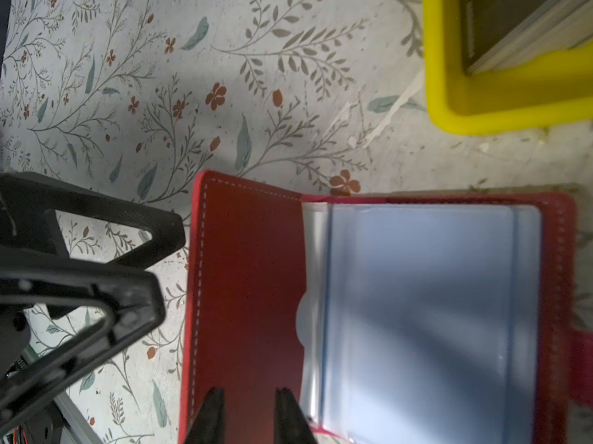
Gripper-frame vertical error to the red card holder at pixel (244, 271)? You'd move 0.9 in up.
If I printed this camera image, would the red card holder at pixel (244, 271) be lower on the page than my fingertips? No.
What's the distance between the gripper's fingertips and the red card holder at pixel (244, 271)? 1.6 in away.
